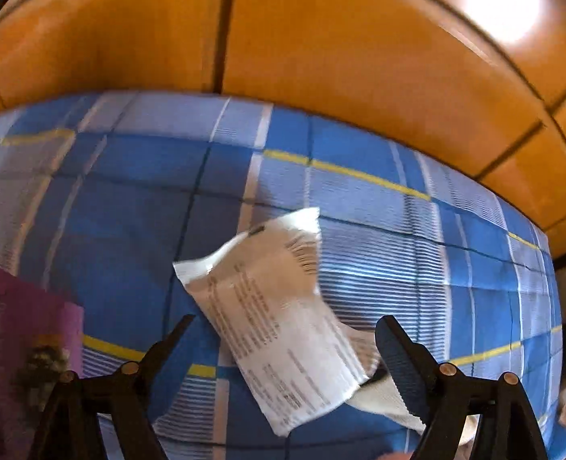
1. Depth to pixel (239, 449), please.
about 101 millimeters
2. How far do you reckon pixel (239, 449) is from pixel (390, 187)?
about 235 millimeters
3. By how much does the camera's distance to pixel (196, 88) exceed its distance to pixel (219, 158)?
about 34 millimeters
4. Estimate the distance between the camera and pixel (159, 154).
about 169 millimeters
5. Any idea how far pixel (208, 345) is from pixel (219, 158)?
about 131 millimeters
